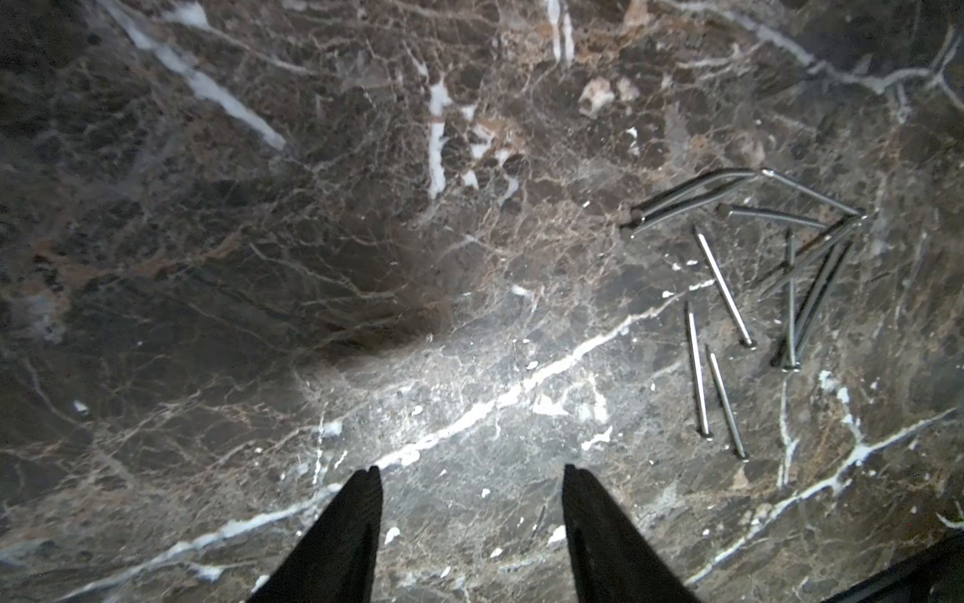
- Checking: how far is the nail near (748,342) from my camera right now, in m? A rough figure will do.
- 0.18 m
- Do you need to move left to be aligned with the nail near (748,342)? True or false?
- False
